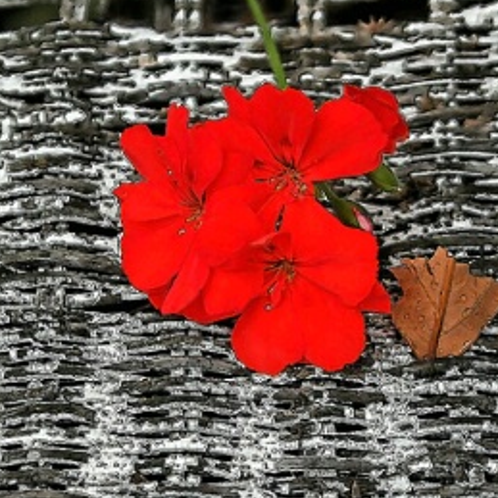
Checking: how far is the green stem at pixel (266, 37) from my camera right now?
35.6 centimeters
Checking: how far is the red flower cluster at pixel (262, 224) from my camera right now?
32.4 centimeters
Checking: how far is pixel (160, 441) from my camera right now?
36.2 centimeters
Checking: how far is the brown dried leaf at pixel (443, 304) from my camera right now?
36.5 centimeters
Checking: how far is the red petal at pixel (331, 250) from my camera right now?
32.6 centimeters
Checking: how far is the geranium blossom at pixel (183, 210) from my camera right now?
33.7 centimeters
